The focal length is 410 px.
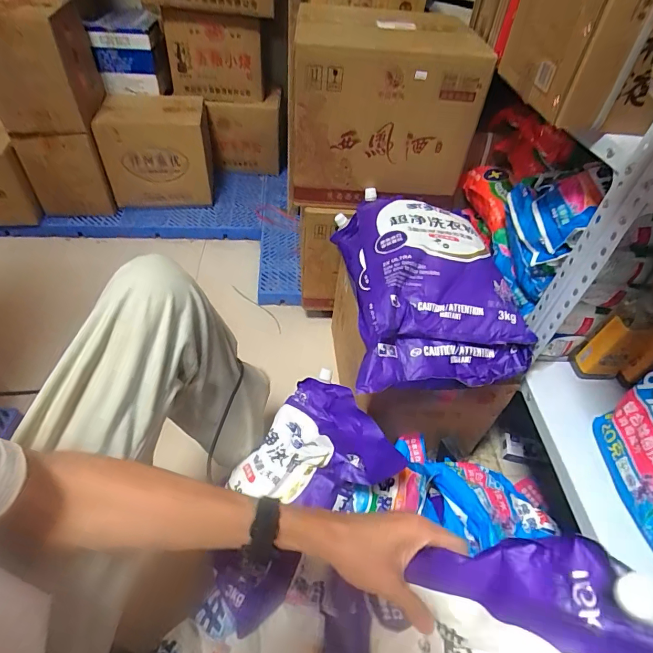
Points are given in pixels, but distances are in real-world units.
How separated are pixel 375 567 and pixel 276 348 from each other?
32.37 inches

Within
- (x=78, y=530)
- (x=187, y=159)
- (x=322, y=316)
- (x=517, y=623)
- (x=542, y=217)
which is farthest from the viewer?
(x=187, y=159)

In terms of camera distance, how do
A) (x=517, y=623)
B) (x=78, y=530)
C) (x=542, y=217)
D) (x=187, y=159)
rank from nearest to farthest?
(x=517, y=623), (x=78, y=530), (x=542, y=217), (x=187, y=159)

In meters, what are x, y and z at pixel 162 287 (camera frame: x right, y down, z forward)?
(-0.186, -0.044, 0.462)

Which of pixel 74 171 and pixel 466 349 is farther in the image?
pixel 74 171

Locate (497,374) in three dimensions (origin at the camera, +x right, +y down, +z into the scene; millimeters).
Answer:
(287, 81, 687)

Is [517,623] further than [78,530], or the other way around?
[78,530]

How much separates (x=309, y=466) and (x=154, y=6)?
148.1cm

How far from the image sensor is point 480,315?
69.4 centimetres

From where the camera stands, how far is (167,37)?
129.3 centimetres

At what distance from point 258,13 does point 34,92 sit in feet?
2.166

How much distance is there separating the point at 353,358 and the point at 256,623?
51.5 centimetres

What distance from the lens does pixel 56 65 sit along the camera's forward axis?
1079mm

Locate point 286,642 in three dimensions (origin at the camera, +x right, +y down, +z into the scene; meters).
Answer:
(-0.059, 0.461, 0.595)

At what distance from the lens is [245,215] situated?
1.476 metres

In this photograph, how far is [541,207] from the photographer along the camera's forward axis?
708 mm

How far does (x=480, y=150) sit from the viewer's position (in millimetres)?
1030

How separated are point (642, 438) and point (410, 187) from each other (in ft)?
2.090

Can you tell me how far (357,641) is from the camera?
604mm

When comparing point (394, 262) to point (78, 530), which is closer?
point (78, 530)

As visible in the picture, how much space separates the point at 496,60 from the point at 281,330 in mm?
803

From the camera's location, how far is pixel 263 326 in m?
1.202

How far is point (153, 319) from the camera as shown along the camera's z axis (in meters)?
0.458
